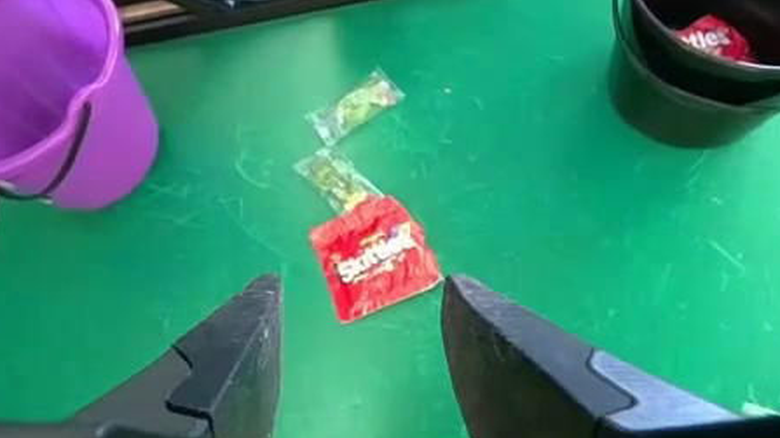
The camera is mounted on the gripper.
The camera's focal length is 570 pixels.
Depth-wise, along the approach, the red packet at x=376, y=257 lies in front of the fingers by 278 mm.
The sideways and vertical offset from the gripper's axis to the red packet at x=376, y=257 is 26 mm right and 119 mm down.
